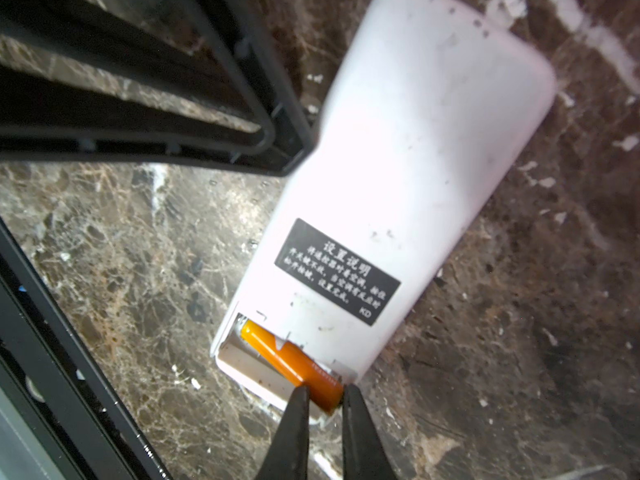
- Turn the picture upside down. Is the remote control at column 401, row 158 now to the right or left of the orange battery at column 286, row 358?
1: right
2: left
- 2: left
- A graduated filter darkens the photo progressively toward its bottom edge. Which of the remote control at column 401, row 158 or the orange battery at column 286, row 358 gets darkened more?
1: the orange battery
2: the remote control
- 1: the orange battery
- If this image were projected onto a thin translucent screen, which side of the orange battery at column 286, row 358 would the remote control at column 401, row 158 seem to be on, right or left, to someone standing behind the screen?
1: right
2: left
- 2: left
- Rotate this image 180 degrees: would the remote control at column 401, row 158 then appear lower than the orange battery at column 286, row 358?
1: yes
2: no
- 1: yes
